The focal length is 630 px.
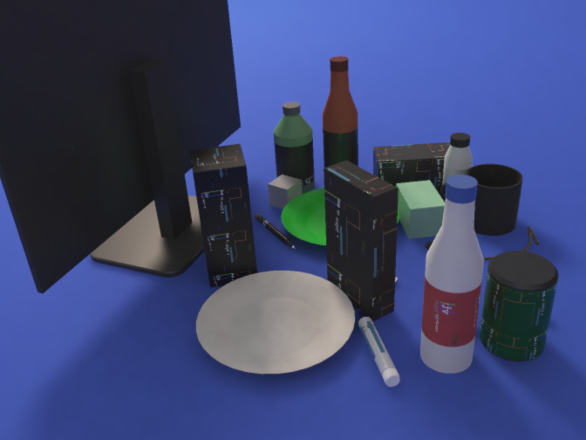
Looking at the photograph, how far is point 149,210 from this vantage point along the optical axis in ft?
3.51

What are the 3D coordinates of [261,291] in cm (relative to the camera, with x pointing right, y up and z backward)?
(-4.4, -9.8, -86.0)

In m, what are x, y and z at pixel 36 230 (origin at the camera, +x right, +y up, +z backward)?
(-0.306, -0.013, -0.741)

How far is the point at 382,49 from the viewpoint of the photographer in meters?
1.85

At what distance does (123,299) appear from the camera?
876 millimetres

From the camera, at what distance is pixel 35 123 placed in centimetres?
71.4

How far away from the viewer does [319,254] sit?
945 millimetres

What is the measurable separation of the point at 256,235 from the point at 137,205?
19.5 centimetres

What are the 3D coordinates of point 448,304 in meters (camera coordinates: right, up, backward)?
(0.166, -0.090, -0.673)

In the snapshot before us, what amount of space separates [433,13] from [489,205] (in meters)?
1.44

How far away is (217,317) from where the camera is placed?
2.666 ft

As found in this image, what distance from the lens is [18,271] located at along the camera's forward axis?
949 millimetres

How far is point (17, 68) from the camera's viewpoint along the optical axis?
2.224 ft

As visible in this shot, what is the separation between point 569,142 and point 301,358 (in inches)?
30.92

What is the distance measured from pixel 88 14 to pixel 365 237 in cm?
43.6

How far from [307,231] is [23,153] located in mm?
444

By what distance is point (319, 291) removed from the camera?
33.34 inches

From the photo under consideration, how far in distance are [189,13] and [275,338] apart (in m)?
0.53
